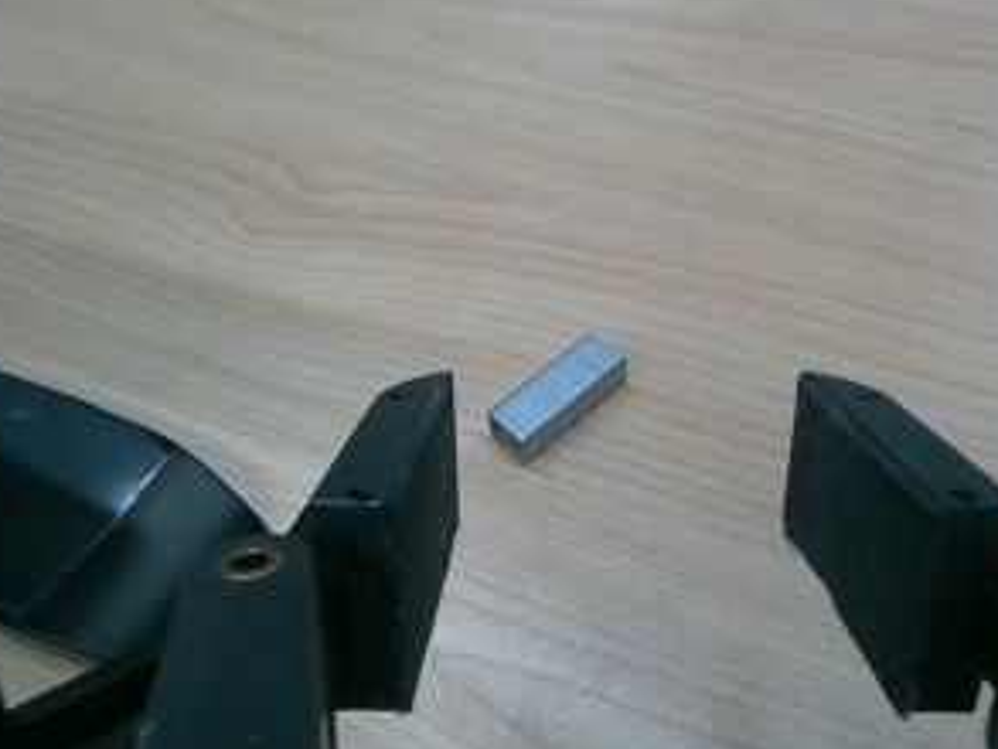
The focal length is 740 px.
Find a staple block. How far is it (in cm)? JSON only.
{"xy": [556, 393], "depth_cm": 17.6}
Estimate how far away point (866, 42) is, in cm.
28.6
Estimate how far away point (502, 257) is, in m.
0.22
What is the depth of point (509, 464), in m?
0.18
